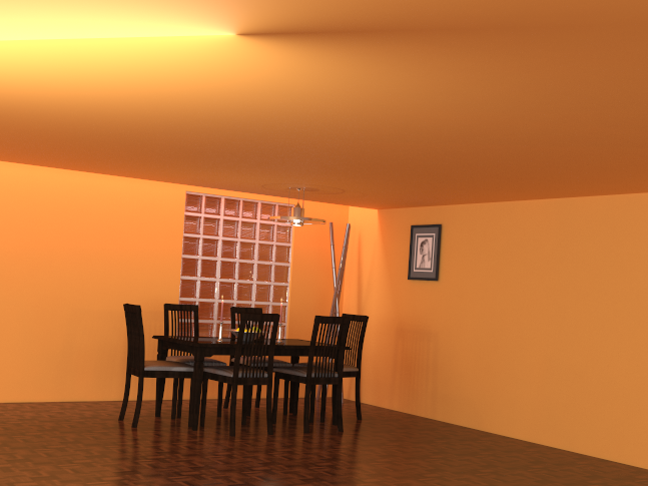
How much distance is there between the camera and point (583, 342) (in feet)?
19.6

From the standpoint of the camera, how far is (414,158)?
485cm

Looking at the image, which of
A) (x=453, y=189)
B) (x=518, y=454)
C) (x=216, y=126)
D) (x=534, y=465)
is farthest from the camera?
(x=453, y=189)

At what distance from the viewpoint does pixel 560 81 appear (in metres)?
3.01

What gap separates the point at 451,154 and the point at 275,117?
3.74ft

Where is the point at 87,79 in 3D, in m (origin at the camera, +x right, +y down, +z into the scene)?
(-0.90, -0.62, 3.36)

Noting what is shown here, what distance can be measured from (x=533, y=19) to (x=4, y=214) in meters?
4.99

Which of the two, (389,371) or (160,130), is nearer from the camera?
(160,130)

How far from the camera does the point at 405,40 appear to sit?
2624mm

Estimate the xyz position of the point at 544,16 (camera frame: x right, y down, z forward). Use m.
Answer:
(0.57, -0.58, 2.34)

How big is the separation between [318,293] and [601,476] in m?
3.45

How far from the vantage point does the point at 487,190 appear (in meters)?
6.08

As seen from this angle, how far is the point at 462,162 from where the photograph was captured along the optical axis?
4893mm

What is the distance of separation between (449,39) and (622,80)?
2.32 ft

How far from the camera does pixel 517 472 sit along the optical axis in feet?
16.7

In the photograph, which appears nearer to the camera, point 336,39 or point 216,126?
point 336,39

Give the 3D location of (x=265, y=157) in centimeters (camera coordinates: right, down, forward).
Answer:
(-34, -49, 513)

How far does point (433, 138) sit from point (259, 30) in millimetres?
1757

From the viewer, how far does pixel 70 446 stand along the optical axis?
16.2 ft

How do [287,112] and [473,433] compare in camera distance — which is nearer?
[287,112]

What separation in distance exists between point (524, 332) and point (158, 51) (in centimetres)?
421

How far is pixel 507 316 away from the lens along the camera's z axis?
6546 mm

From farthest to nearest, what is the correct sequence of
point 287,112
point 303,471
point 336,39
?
1. point 303,471
2. point 287,112
3. point 336,39
